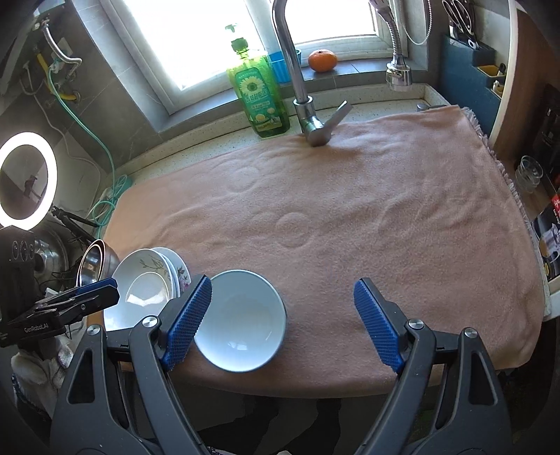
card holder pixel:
Not found.
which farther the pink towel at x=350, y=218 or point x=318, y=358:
pink towel at x=350, y=218
